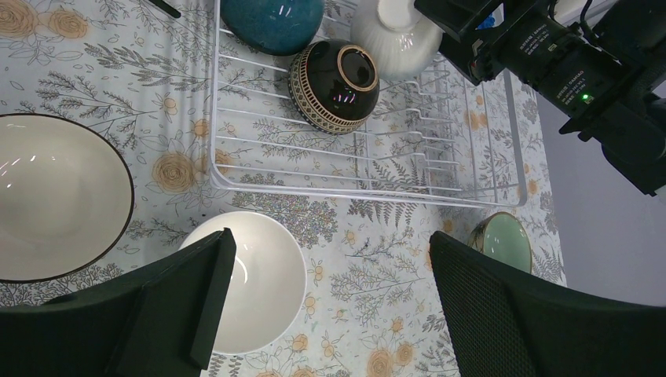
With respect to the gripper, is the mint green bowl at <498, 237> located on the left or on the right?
right
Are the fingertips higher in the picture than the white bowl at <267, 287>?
yes
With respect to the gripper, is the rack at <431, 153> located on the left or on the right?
right
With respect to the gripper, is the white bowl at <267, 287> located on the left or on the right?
left
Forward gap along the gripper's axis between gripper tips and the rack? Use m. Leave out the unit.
0.306
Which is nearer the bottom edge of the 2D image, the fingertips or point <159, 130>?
the fingertips
